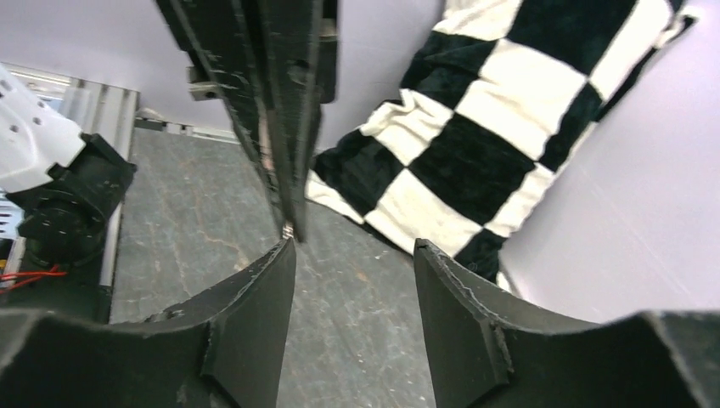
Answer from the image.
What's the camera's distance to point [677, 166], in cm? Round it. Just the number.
58
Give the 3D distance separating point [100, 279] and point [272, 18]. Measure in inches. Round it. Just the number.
16
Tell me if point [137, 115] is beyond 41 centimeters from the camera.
Yes.
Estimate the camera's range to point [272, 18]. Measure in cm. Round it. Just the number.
13
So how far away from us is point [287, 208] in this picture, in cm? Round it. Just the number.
17
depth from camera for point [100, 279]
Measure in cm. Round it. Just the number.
41
